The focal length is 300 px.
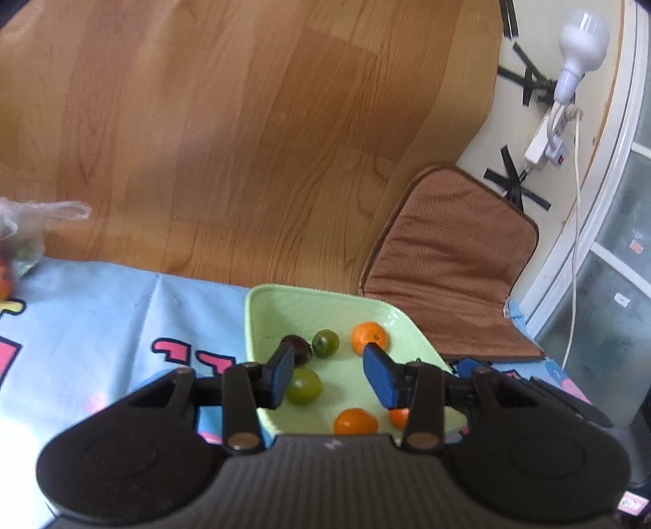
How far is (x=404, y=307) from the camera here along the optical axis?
0.44m

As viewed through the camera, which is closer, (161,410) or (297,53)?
(161,410)

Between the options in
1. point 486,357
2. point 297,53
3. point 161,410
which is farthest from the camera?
point 486,357

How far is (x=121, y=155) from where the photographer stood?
0.27m

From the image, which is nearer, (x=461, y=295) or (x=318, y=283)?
(x=318, y=283)

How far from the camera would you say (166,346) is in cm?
22.6

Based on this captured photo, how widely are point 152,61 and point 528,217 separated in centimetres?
64.7

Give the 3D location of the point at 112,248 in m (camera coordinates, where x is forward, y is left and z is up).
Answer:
(0.303, 0.275, 0.039)

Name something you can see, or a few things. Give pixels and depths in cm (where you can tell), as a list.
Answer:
- dark plum (299, 348)
- brown seat cushion (456, 261): 48.3 cm
- wooden floor (228, 134): 29.8 cm
- bulb (570, 81)
- light green tray (285, 303): 29.3 cm

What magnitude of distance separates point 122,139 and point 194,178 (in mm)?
109

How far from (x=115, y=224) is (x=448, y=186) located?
45.8cm

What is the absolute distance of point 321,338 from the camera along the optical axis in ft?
0.94

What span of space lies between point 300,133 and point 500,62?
0.34 m

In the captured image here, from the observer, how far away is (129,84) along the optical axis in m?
0.23

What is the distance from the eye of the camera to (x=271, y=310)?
285 millimetres

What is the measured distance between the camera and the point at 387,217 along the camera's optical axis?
1.407ft

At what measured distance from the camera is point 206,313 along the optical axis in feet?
0.96

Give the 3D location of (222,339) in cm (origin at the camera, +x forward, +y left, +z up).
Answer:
(26.9, 10.4, -5.7)
